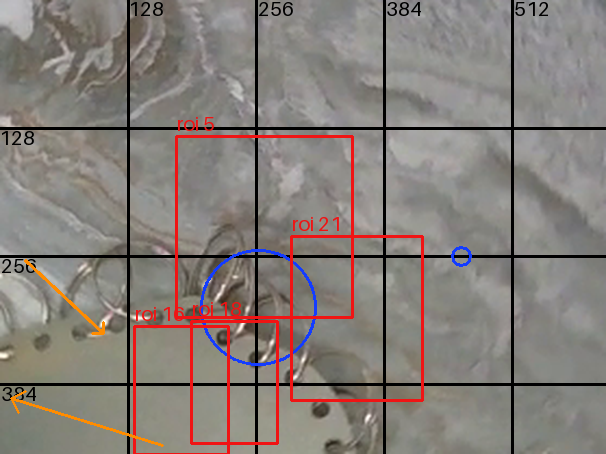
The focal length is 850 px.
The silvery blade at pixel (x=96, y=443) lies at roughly 205 millimeters from the camera.
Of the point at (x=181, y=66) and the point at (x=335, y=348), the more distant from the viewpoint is the point at (x=181, y=66).
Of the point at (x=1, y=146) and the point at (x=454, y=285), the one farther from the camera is the point at (x=1, y=146).
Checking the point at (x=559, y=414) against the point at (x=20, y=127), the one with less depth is the point at (x=559, y=414).
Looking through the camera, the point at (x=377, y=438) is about 192 millimeters away.
